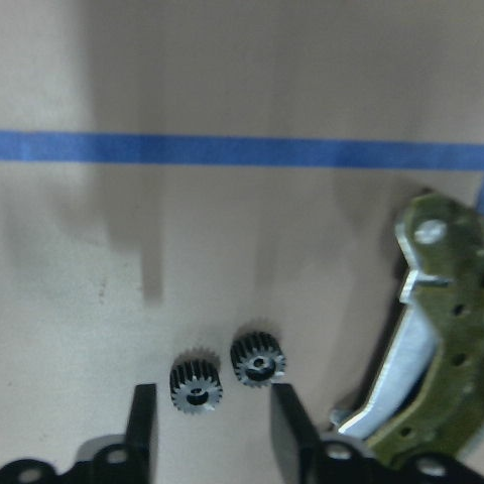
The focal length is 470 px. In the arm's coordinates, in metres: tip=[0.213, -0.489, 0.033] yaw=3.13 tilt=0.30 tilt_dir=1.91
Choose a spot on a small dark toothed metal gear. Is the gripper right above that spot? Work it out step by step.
Small dark toothed metal gear: at (258, 358)
Where the gripper would land: (197, 346)
Gap right in the image ~ 0.025 m
Gap up in the image ~ -0.005 m
Image right, in the arm's axes = (cos(yaw), sin(yaw)) = (cos(3.13), sin(3.13)) = (-1.000, 0.012)
Image up, in the arm's axes = (-sin(yaw), cos(yaw)) = (-0.012, -1.000)
Move = gap right * image right + gap up * image up = 0.025 * (-1.000, 0.012) + (-0.005) * (-0.012, -1.000) = (-0.025, 0.005) m
Goal = tip + move = (0.213, -0.489) + (-0.025, 0.005) = (0.188, -0.484) m
Length of the move = sqrt((-0.025)**2 + 0.005**2) = 0.025 m
Lined up (within 0.02 m)? 0.025 >= 0.02, so no
